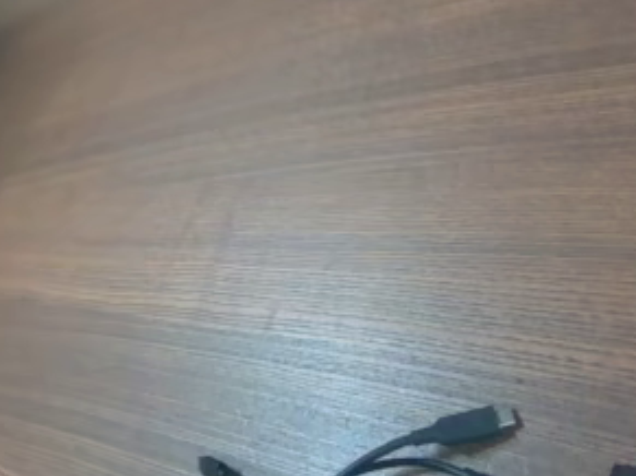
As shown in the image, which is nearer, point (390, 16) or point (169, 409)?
point (169, 409)

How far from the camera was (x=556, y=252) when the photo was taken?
30.8 cm

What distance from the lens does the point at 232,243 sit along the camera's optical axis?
0.435m

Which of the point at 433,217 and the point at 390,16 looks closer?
the point at 433,217

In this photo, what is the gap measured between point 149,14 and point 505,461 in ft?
1.823

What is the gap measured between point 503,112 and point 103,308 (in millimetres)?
289

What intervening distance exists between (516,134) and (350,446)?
169 mm

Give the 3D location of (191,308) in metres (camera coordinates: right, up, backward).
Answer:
(-0.077, -0.043, -0.426)

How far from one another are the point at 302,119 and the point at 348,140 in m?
0.049

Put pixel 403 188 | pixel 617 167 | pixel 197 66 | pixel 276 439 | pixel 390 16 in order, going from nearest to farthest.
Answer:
pixel 617 167 < pixel 276 439 < pixel 403 188 < pixel 390 16 < pixel 197 66

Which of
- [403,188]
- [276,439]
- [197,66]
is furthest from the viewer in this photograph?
[197,66]

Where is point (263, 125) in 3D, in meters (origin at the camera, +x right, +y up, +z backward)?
(-0.037, 0.076, -0.477)

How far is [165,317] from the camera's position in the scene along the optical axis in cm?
43.5

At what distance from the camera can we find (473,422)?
28.9 centimetres

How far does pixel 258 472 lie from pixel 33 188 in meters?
0.408

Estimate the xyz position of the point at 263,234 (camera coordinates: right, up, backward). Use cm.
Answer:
(-3.3, 0.2, -42.2)

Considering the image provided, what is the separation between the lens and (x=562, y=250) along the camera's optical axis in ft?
1.006

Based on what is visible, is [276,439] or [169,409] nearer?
[276,439]

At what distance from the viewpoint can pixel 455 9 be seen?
424 millimetres

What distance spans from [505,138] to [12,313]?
40.1 centimetres

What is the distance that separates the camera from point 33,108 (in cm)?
73.0

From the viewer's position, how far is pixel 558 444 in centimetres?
26.8

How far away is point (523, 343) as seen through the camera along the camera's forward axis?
0.296m
